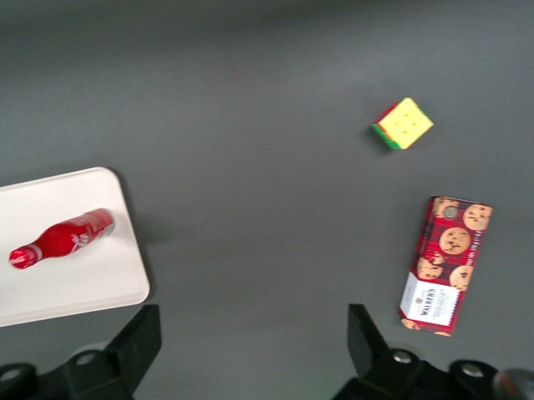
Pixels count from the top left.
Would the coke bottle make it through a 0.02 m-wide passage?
Nope
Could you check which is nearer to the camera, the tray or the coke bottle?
coke bottle
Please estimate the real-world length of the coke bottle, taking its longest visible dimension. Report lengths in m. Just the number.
0.178
